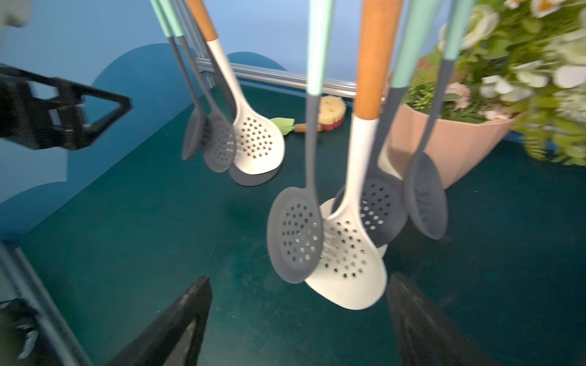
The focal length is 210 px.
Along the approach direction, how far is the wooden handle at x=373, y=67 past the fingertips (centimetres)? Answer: 6.9 centimetres
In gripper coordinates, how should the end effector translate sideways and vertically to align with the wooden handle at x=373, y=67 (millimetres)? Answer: 40 millimetres right and 85 millimetres up
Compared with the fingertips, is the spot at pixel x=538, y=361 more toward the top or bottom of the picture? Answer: bottom
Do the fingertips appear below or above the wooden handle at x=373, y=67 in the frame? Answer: below
